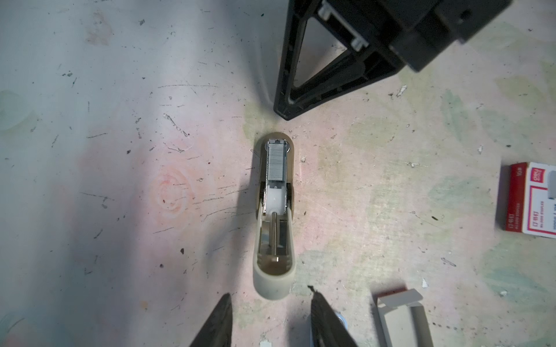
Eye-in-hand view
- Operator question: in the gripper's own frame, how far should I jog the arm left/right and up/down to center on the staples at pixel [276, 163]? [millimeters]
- Move 6 mm to the right and 36 mm up.
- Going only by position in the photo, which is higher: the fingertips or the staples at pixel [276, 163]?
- In the photo, the staples at pixel [276, 163] appears higher than the fingertips.
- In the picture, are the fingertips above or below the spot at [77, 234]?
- In the picture, the fingertips are below the spot at [77, 234].
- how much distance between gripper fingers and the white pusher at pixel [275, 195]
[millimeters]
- Estimated at 70 mm.
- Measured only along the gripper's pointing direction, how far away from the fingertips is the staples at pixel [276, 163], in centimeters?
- About 8.2 cm along the axis.
